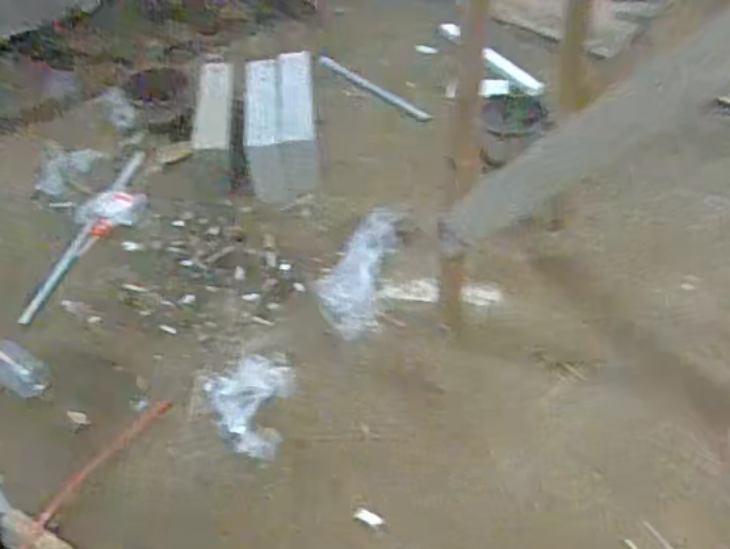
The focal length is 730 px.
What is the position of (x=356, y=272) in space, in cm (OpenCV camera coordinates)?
(-2.3, -0.5, 201.9)

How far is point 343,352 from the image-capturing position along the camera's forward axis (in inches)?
69.30

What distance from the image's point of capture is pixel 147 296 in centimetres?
201.5

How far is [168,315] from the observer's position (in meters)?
1.956

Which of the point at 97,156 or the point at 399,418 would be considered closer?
the point at 399,418

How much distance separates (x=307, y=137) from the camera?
2463mm

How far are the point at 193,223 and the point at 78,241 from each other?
1.172ft

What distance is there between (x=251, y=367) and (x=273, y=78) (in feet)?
3.457

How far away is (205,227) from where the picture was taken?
7.166 ft

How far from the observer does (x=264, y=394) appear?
5.807ft

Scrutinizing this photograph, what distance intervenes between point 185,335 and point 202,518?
0.494 metres

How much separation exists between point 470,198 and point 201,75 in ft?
3.830

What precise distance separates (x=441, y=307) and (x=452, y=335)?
16.0cm

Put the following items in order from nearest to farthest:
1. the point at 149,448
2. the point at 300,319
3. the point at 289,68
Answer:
the point at 149,448, the point at 300,319, the point at 289,68

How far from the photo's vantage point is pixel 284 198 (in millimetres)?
2345

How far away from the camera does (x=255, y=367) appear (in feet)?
5.920

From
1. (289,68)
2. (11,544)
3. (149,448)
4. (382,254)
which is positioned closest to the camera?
(11,544)

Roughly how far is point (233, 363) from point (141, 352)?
259 mm

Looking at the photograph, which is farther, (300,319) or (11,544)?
(300,319)

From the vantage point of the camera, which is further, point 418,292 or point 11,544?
point 418,292

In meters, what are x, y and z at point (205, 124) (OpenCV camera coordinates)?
(-0.531, -0.500, 2.442)

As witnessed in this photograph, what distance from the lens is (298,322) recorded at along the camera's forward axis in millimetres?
1841

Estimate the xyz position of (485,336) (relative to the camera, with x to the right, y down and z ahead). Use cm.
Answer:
(28.9, 15.0, 176.9)
